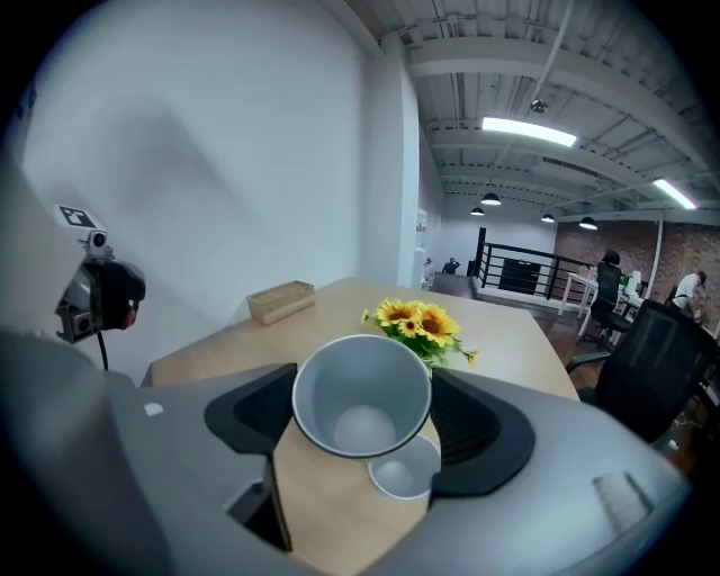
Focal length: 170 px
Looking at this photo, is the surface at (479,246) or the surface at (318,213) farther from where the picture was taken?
the surface at (479,246)
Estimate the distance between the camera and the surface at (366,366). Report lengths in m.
about 0.103 metres
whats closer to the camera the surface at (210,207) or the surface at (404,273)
the surface at (210,207)
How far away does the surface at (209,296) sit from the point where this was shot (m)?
about 0.431 metres
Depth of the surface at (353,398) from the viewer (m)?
about 0.103 metres
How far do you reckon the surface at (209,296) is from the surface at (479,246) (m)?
about 4.368 metres
